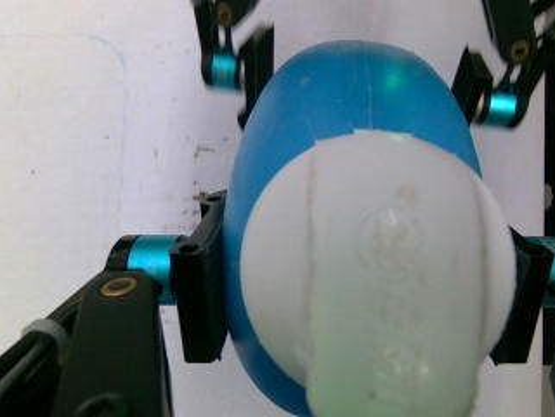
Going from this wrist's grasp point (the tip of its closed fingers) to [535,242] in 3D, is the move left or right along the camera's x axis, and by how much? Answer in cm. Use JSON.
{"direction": "right", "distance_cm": 4.3}

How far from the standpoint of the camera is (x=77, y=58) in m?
0.293

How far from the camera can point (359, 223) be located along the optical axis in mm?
56

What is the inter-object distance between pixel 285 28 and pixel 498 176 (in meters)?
0.184

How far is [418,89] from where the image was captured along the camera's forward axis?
3.17 inches

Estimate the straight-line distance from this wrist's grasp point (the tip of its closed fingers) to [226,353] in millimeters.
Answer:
192

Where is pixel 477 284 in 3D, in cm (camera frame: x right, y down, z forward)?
(3.0, 1.1, 5.4)

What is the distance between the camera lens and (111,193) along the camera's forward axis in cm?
28.4

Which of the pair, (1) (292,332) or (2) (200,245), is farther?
(2) (200,245)

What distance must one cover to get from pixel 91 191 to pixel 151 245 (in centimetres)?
22.3

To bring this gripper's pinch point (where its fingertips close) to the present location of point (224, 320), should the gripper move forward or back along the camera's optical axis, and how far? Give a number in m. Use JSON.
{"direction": "back", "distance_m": 0.020}

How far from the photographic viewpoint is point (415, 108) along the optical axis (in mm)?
77

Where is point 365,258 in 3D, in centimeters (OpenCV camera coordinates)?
(1.3, 0.7, 5.5)

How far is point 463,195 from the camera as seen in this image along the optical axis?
0.193 feet

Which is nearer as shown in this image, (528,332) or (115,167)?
(528,332)

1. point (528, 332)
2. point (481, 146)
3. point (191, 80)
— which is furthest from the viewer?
point (191, 80)

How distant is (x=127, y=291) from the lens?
0.244ft

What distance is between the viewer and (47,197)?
291mm

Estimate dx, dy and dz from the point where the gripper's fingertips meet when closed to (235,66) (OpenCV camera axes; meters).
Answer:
(-0.036, -0.061, 0.033)

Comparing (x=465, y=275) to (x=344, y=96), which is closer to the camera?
(x=465, y=275)

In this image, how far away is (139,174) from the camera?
282 mm

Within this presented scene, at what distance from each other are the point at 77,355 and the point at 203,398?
0.241 meters

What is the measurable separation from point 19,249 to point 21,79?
0.417ft

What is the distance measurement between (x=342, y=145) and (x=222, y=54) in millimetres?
98

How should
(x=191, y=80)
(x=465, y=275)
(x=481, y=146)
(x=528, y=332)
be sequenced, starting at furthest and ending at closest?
1. (x=191, y=80)
2. (x=481, y=146)
3. (x=528, y=332)
4. (x=465, y=275)

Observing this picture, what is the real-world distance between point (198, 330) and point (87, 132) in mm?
251

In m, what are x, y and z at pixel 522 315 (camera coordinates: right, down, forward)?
(0.053, 0.023, 0.077)
